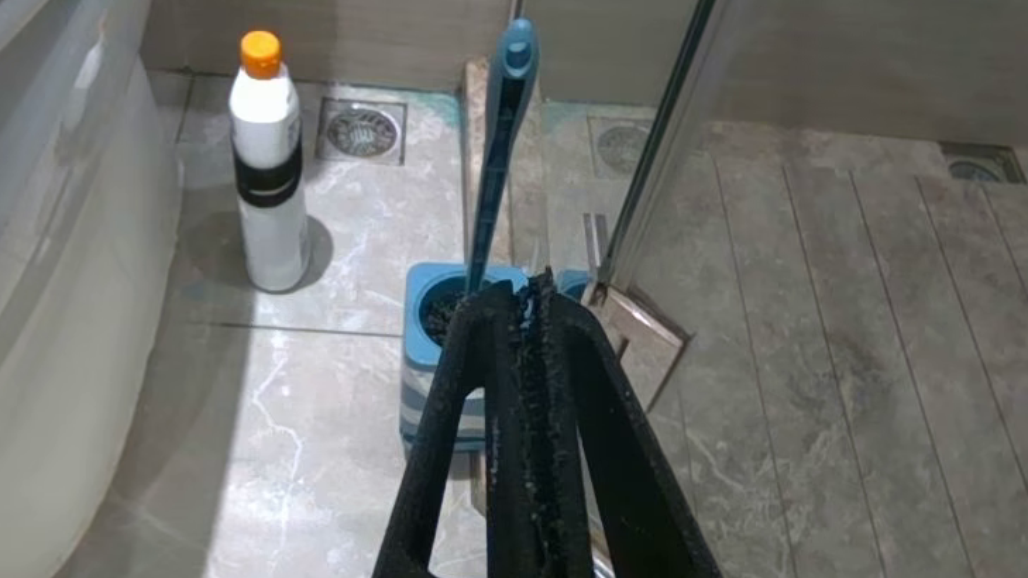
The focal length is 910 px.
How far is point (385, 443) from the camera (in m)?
0.813
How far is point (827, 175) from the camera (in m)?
0.387
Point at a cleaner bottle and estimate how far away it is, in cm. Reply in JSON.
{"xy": [262, 99], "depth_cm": 71.7}
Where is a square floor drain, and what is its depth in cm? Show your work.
Pixel: (363, 123)
Edge pixels: (319, 128), (402, 134)
Apparent size = sqrt((402 - 319)**2 + (134 - 128)**2) = 83 px
Physical size ~ 9.3 cm
Depth = focal length * physical size / apparent size = 910 * 9.3 / 83 = 102.0 cm
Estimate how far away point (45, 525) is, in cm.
67.9
